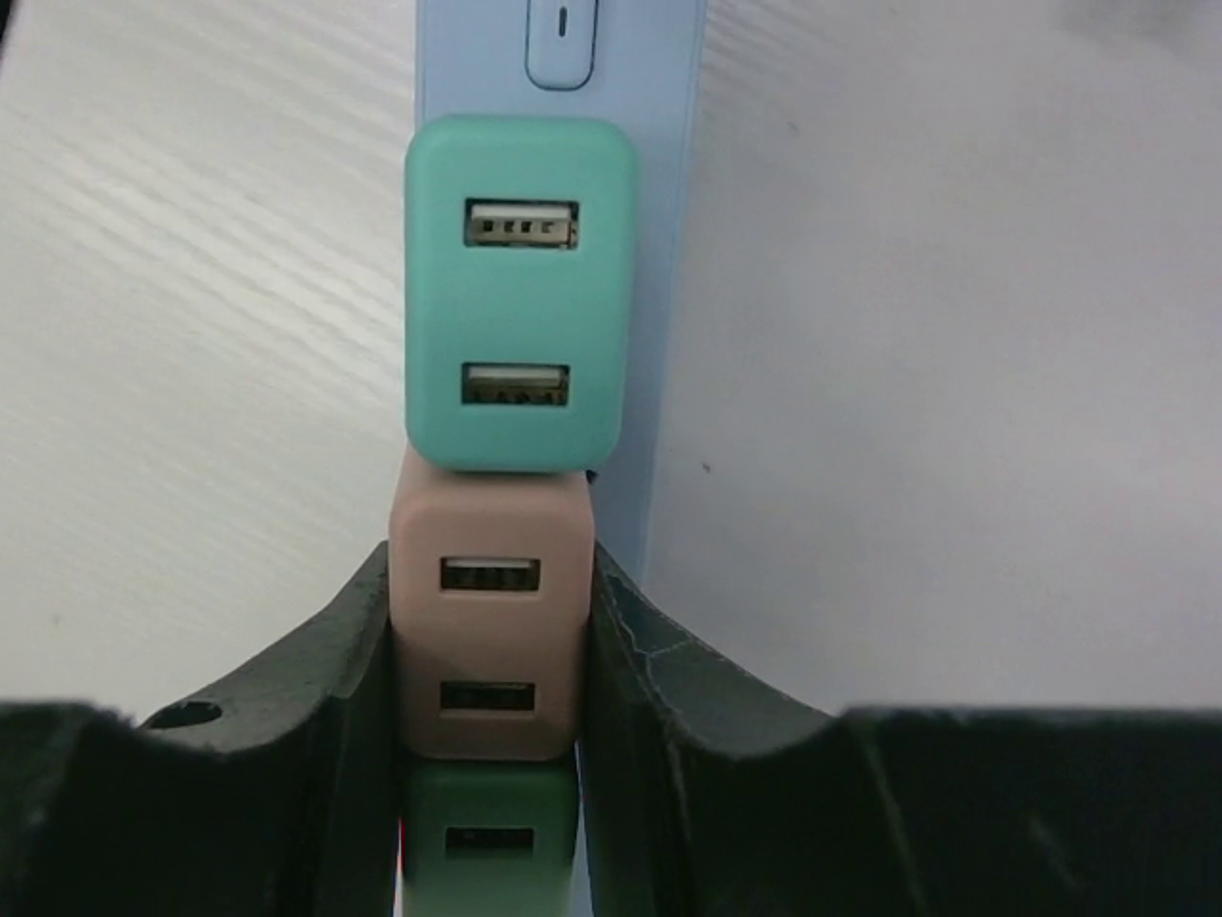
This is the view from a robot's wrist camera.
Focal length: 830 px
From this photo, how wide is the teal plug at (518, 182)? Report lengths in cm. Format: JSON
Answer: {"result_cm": 2.5}
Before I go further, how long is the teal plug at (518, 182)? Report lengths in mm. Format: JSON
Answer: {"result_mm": 39}
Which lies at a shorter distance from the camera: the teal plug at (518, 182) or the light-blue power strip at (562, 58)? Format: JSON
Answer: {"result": "teal plug"}
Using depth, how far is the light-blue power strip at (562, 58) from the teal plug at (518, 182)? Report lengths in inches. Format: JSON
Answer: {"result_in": 1.8}
